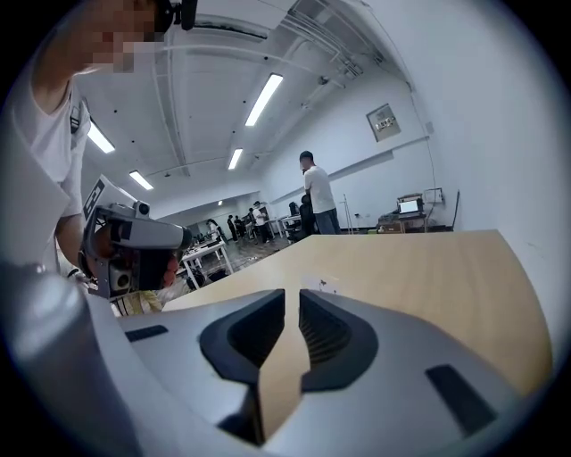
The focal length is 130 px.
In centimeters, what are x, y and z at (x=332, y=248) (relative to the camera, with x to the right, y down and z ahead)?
(21.9, 11.4, 65.9)

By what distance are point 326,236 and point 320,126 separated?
2.99m

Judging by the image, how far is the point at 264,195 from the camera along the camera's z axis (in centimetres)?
588.6

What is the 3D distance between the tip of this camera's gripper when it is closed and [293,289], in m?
0.36

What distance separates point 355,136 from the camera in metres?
2.16

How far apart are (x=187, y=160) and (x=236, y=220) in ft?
10.13

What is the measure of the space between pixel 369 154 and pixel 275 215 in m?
4.51

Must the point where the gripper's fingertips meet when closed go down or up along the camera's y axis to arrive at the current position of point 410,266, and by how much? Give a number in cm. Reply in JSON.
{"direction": "down", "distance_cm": 6.8}

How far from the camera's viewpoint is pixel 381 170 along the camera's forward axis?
2.09 m

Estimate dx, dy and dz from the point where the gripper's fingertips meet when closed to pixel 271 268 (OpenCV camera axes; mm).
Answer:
(-81, 157, 541)

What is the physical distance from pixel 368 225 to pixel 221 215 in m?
5.52

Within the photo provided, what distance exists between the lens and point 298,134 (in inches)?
126.97

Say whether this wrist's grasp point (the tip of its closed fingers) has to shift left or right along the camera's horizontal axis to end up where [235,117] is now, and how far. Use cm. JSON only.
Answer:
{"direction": "left", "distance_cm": 126.9}

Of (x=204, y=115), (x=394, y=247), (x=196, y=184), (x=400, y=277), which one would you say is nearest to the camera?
(x=400, y=277)

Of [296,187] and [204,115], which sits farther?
[296,187]

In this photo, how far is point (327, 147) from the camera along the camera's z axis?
2.74 m

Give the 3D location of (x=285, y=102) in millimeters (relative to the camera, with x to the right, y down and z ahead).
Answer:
(-77, -2789, 2384)

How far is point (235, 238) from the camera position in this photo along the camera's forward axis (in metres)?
5.80

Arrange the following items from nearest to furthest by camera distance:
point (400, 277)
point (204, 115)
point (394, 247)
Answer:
point (400, 277) → point (394, 247) → point (204, 115)

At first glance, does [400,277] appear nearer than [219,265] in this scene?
Yes

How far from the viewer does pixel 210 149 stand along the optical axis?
347.2cm

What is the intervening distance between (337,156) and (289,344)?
3.19m

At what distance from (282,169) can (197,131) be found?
2.75 metres

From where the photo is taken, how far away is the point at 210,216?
530.4cm

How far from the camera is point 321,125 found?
2.60 m

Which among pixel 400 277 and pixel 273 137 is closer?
pixel 400 277

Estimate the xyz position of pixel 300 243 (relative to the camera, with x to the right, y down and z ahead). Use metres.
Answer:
(0.074, 0.117, 0.905)
